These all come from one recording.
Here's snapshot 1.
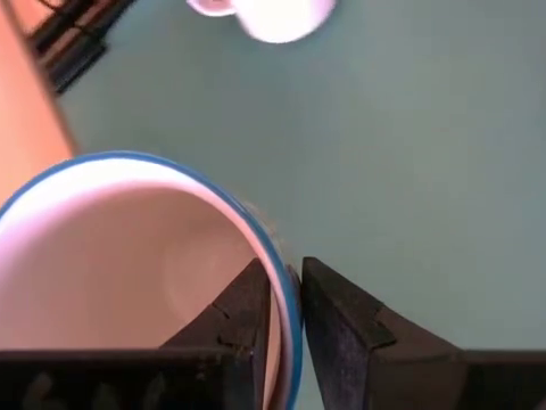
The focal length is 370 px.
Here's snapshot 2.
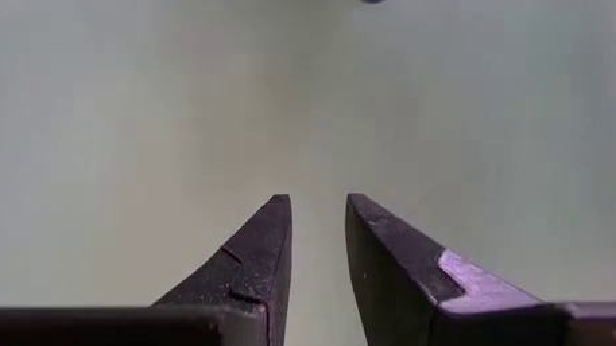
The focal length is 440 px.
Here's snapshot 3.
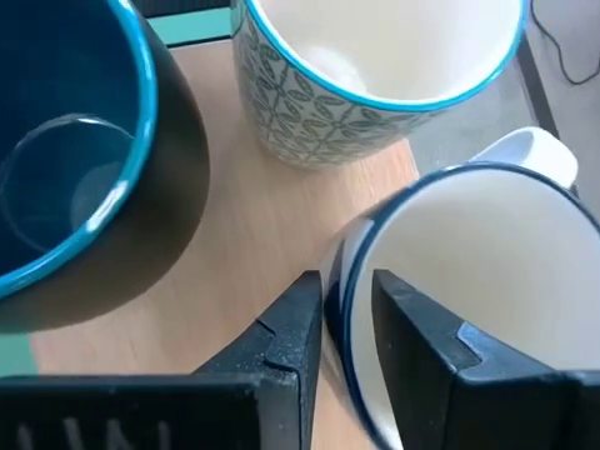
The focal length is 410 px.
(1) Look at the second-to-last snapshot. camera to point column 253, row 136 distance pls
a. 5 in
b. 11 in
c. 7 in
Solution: b
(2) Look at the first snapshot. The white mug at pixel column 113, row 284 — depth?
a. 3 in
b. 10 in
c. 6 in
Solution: c
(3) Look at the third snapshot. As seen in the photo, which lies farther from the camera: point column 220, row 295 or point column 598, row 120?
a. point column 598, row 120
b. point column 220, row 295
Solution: a
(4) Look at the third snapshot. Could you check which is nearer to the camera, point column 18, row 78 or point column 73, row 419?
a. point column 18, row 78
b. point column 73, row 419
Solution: b
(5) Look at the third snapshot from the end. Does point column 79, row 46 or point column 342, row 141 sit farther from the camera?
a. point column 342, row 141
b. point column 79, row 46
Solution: b
